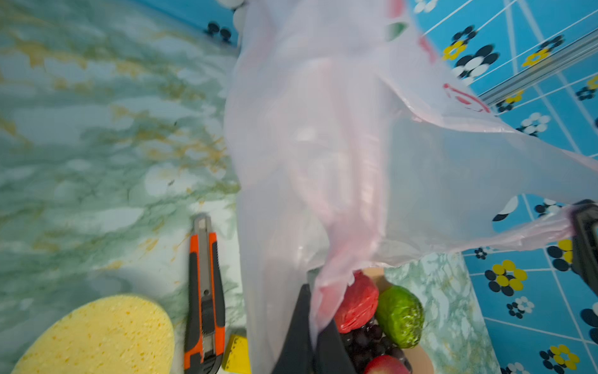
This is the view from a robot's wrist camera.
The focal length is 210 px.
Please compare pixel column 483, row 74 and pixel column 83, row 309 and say which is nearer to the camera. Reply in plain English. -> Pixel column 83, row 309, it seems.
What is the distance between the camera and pixel column 219, row 135? No need to be exact. Reply in plain English. -> I'd say 34cm.
is pixel column 213, row 77 more distant from the lens than pixel column 366, row 329
Reply YES or NO. -> YES
Is pixel column 387, row 316 at a shallower depth than pixel column 83, row 91? Reply YES or NO. -> NO
